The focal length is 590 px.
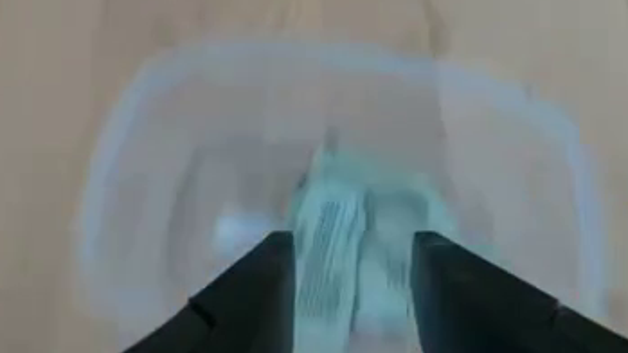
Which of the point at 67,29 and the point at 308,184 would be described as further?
the point at 67,29

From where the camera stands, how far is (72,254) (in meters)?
0.200

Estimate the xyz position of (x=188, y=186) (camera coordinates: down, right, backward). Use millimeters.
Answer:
(3, -47, -213)

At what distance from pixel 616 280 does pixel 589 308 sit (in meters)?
0.016

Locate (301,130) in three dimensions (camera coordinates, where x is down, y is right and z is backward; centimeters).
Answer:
(-1.8, -0.5, -22.6)

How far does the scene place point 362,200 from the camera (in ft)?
0.689

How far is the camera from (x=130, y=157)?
0.216 m

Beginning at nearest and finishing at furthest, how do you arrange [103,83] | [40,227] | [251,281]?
[251,281], [40,227], [103,83]

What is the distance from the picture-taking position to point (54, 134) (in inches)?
8.55

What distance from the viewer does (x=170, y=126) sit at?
0.730 feet

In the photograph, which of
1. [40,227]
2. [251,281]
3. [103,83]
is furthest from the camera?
[103,83]

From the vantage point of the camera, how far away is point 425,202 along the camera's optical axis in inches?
8.30

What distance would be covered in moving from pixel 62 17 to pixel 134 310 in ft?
0.422

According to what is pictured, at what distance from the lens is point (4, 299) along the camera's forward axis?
0.630 feet

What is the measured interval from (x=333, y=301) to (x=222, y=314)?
131 millimetres

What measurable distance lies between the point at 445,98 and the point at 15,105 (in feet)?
0.558

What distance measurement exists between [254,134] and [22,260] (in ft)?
0.306

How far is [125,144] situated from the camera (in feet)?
0.715

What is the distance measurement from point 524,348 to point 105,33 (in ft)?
0.716

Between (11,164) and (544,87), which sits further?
(544,87)

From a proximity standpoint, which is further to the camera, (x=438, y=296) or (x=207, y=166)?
(x=207, y=166)

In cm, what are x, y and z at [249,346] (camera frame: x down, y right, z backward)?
(1.9, -0.7, -6.4)

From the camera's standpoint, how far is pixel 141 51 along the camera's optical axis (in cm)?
23.5
